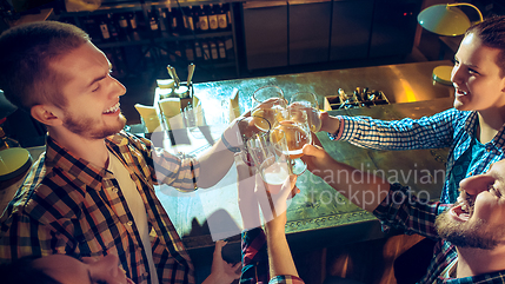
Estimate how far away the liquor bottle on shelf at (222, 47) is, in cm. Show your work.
Edges: (221, 39), (222, 58)
Physical span ≈ 29.1 cm
Span in pixels = sqrt((222 - 221)^2 + (58 - 39)^2) = 19 px
Focal length ≈ 330 px
Depth = focal length * physical span / span in pixels = 330 * 29.1 / 19 = 505.4 cm
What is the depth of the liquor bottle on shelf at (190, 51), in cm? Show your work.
Edges: (188, 42), (190, 61)
Physical span ≈ 30.0 cm
Span in pixels = sqrt((190 - 188)^2 + (61 - 42)^2) = 19 px
Depth = focal length * physical span / span in pixels = 330 * 30.0 / 19 = 521.1 cm
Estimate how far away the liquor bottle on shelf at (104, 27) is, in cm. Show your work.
Edges: (102, 18), (107, 40)
Physical span ≈ 30.4 cm
Span in pixels = sqrt((107 - 102)^2 + (40 - 18)^2) = 23 px
Depth = focal length * physical span / span in pixels = 330 * 30.4 / 23 = 436.2 cm
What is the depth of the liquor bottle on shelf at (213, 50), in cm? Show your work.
Edges: (213, 41), (215, 59)
Physical span ≈ 27.5 cm
Span in pixels = sqrt((215 - 213)^2 + (59 - 41)^2) = 18 px
Depth = focal length * physical span / span in pixels = 330 * 27.5 / 18 = 504.2 cm
